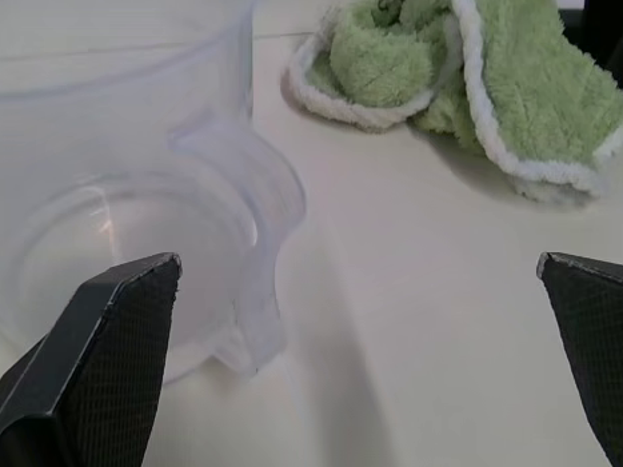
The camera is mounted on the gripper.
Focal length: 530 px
Which is farther away in this picture, point (112, 428) or point (427, 454)?
Answer: Point (427, 454)
Compute the depth difference, point (547, 188) minus point (564, 332).
Answer: 6.1 in
which one is more distant point (394, 419) or point (435, 180)
Answer: Point (435, 180)
What is the distance between the camera and point (339, 398)?
Answer: 6.5 in
